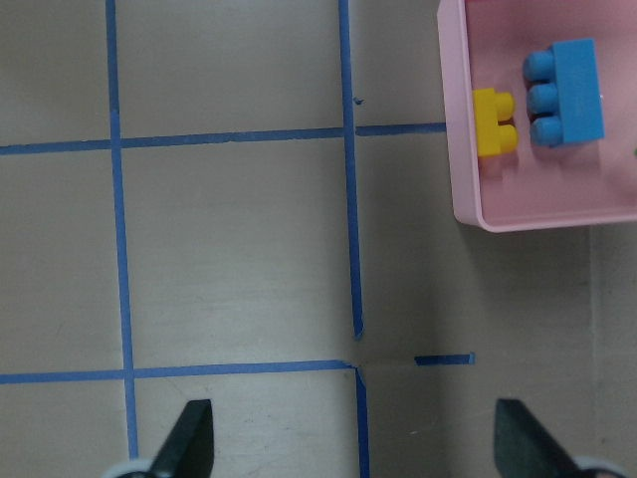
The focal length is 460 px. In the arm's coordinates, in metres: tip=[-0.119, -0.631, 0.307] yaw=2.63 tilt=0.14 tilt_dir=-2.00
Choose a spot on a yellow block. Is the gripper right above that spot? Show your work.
Yellow block: at (494, 107)
Spot straight below the gripper: (340, 305)
Error right in the image ≈ 0.147 m
Error up in the image ≈ 0.188 m
Image right, in the arm's axes = (cos(yaw), sin(yaw)) = (cos(2.63), sin(2.63)) = (-0.872, 0.490)
Image up, in the arm's axes = (-sin(yaw), cos(yaw)) = (-0.490, -0.872)
Move = error right × image right + error up × image up = 0.147 × (-0.872, 0.490) + 0.188 × (-0.490, -0.872) = (-0.220, -0.092) m
Goal = tip + move = (-0.119, -0.631) + (-0.220, -0.092) = (-0.339, -0.723) m
Distance to move = √((-0.220)² + (-0.092)²) = 0.238 m
Lined up (within 0.02 m)? 0.238 ≥ 0.02, so no
